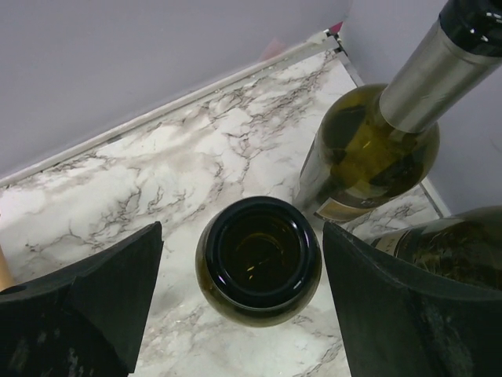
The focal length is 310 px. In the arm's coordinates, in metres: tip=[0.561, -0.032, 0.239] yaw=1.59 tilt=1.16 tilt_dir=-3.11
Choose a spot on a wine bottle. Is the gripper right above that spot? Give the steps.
Wine bottle: pixel (457, 247)
Going straight down, the gripper lands at: (243, 237)
Offset right in the image ≈ 0.123 m
Offset up in the image ≈ -0.006 m
Image right, in the arm's axes = (cos(yaw), sin(yaw)) = (cos(1.59), sin(1.59)) = (-0.019, 1.000)
Image up, in the arm's axes = (-sin(yaw), cos(yaw)) = (-1.000, -0.019)
Move = offset right · image right + offset up · image up = 0.123 · (-0.019, 1.000) + (-0.006) · (-1.000, -0.019) = (0.004, 0.123) m
New position = tip + move = (0.561, -0.032) + (0.004, 0.123) = (0.565, 0.091) m
Length of the move = √(0.004² + 0.123²) = 0.123 m
Lined up (within 0.02 m)? 0.123 ≥ 0.02, so no
